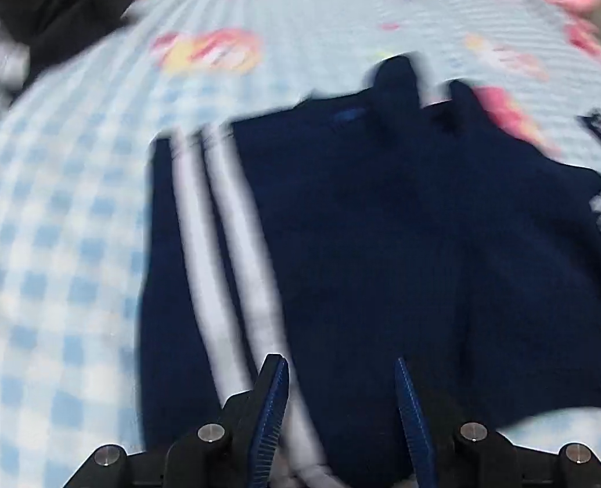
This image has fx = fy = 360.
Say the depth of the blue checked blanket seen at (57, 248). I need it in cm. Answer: 14.6
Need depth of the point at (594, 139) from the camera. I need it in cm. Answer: 33.1
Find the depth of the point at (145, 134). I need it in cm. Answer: 19.9
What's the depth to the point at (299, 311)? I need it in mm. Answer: 129
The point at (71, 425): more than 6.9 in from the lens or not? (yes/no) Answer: no
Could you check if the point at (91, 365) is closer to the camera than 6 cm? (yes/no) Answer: no
